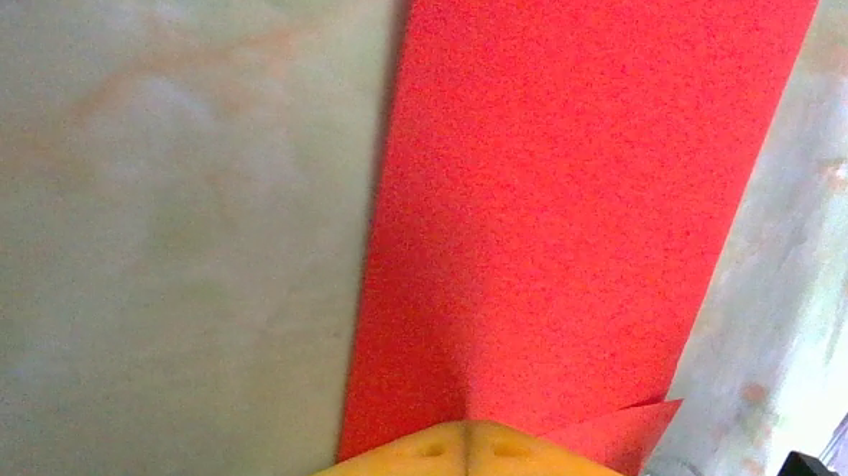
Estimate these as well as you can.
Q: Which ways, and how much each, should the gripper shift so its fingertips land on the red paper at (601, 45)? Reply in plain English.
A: Estimate: 2.0 cm right, 5.6 cm up and 2.1 cm forward.
